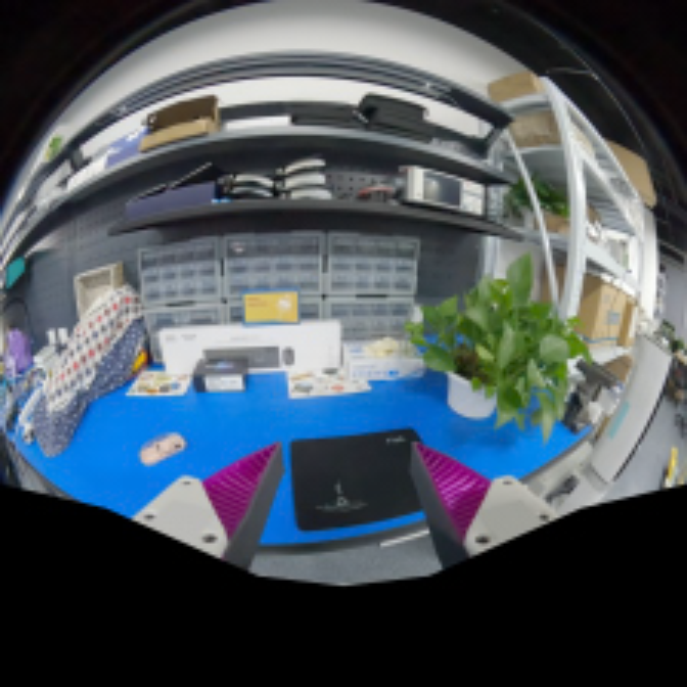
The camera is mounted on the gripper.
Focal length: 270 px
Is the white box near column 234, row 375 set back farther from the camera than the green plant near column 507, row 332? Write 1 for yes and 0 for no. 1
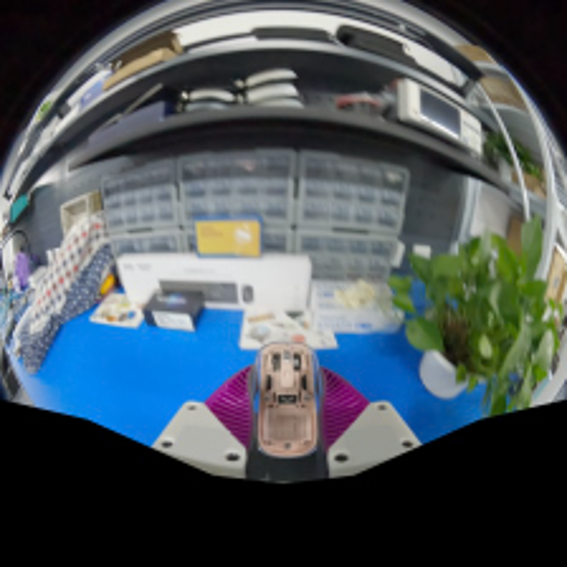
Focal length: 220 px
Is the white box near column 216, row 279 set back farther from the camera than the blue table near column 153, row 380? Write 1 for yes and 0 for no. 1
